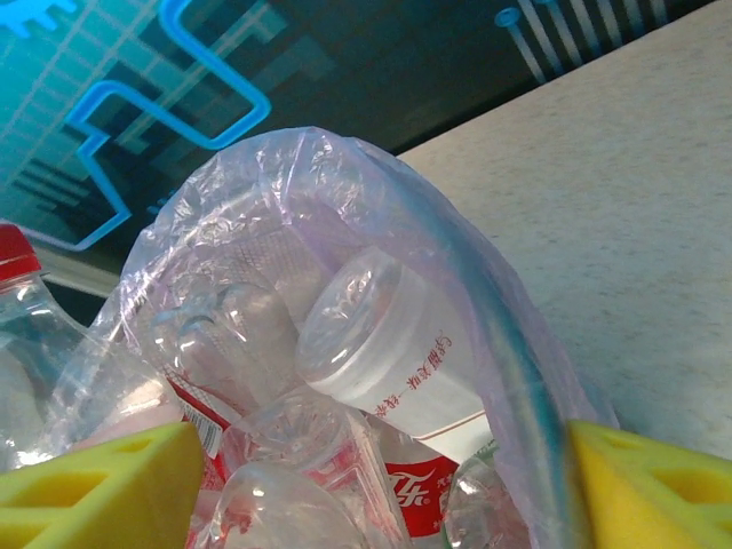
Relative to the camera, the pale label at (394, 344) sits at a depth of 11.7 centimeters.
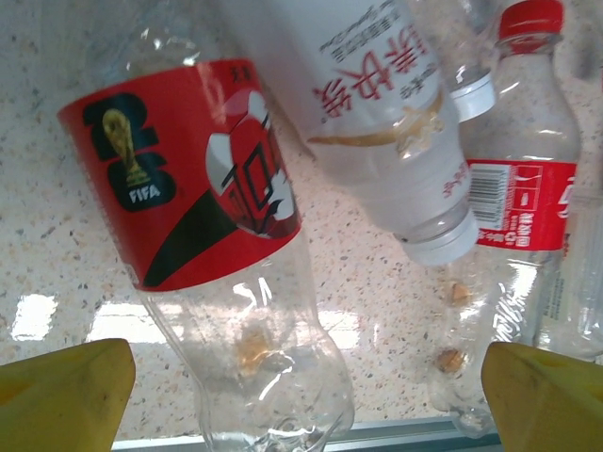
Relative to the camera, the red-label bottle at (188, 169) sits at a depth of 10.9 centimeters.
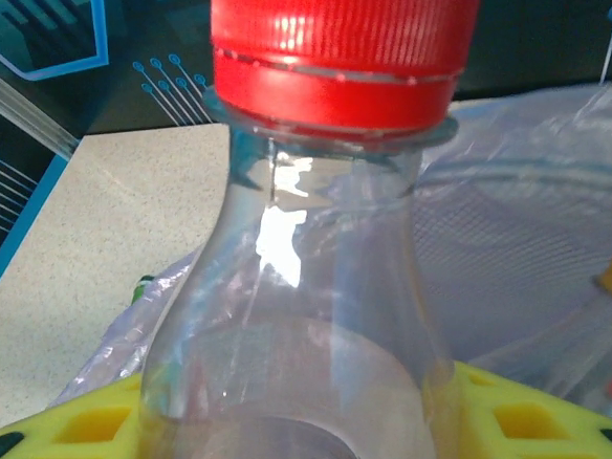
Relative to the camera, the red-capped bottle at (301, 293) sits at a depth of 8.3 centimeters.
